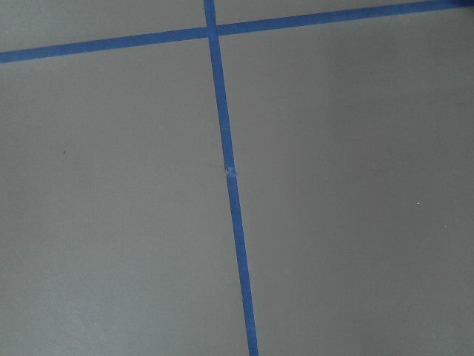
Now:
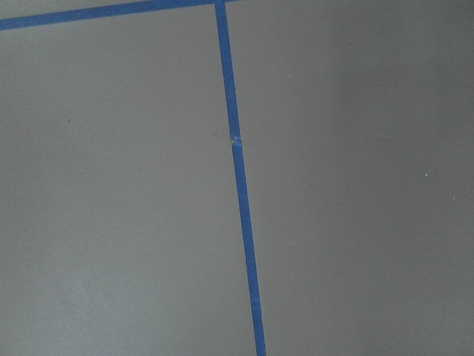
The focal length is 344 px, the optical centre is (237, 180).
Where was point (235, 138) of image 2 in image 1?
[230, 169]
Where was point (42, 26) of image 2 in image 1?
[37, 60]
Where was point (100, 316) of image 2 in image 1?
[96, 346]
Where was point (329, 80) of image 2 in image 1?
[321, 112]
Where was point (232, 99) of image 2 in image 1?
[226, 130]
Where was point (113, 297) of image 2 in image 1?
[109, 327]
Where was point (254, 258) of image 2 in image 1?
[249, 287]
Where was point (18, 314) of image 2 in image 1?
[14, 345]
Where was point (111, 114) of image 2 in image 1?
[106, 146]
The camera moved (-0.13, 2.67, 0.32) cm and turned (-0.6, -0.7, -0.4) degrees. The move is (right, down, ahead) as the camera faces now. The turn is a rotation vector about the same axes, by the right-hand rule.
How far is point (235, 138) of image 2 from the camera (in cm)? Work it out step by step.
Match in image 1: (230, 169)
Lens distortion: small
Without the rotation = (230, 169) rotated by (0.6, 0.7, 0.4) degrees = (234, 165)
Disparity in y = 165 - 138 = 27 px
Pixels from centre = 165 - 180 = -15 px
Depth = (focal length * move down - pixels from centre * move ahead) / disparity = (344 * 2.67 - (-15) * 0.32) / 27 = (918.48 - (-4.8)) / 27 = 923.28 / 27 = 34.2 cm
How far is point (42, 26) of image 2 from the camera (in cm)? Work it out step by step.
Match in image 1: (37, 60)
Lens distortion: small
Without the rotation = (37, 60) rotated by (0.6, 0.7, 0.4) degrees = (43, 55)
Disparity in y = 55 - 26 = 29 px
Pixels from centre = 55 - 180 = -125 px
Depth = (focal length * move down - pixels from centre * move ahead) / disparity = (344 * 2.67 - (-125) * 0.32) / 29 = (918.48 - (-40)) / 29 = 958.48 / 29 = 33.1 cm
